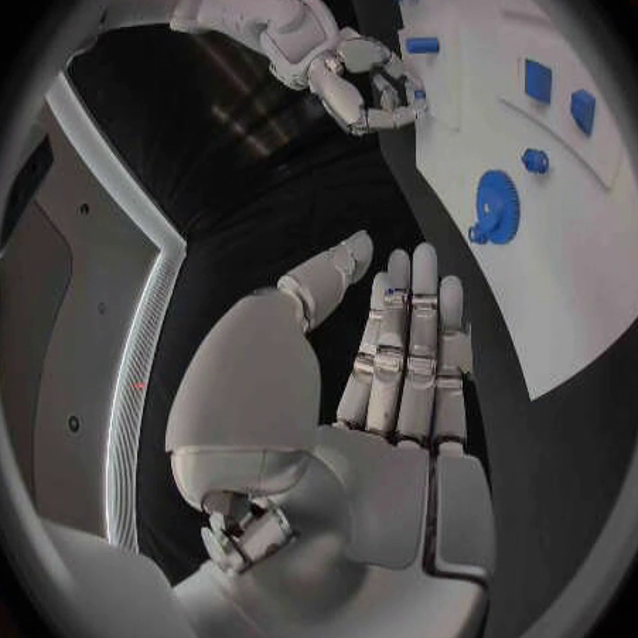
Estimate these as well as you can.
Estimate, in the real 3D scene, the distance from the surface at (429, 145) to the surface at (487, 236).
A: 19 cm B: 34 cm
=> A: 19 cm
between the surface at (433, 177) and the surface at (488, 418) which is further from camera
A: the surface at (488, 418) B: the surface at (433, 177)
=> B: the surface at (433, 177)
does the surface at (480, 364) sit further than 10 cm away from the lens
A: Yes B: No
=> A: Yes
